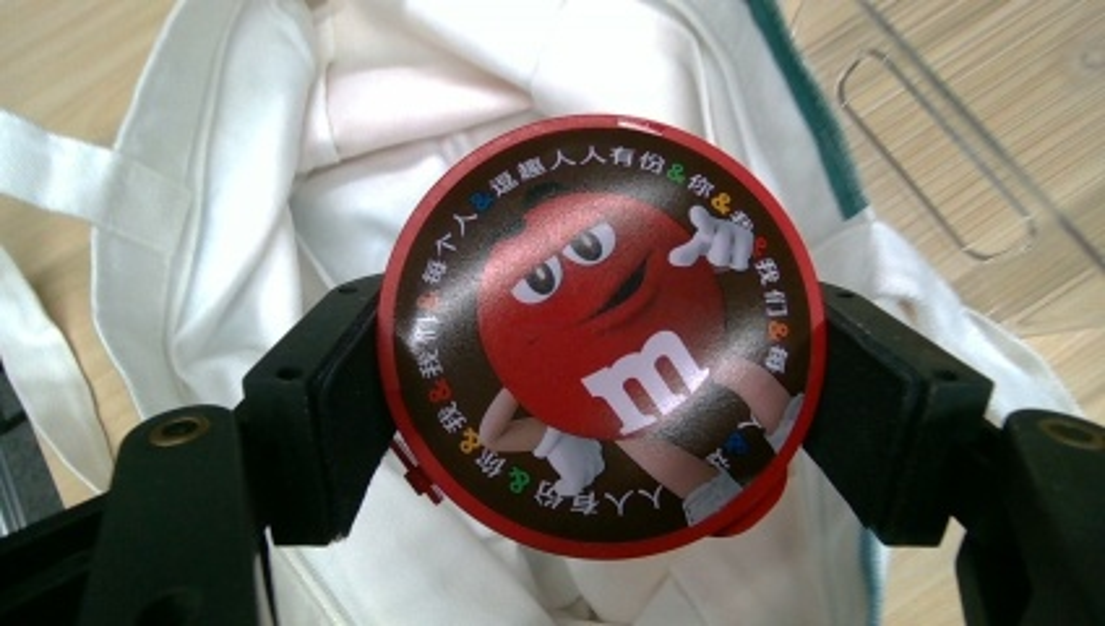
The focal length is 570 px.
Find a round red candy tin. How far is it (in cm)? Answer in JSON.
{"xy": [603, 316], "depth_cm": 8.1}
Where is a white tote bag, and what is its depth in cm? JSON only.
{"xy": [316, 103], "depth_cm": 23.6}
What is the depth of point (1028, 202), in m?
0.248
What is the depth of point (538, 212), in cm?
8.2
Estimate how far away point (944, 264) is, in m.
0.244
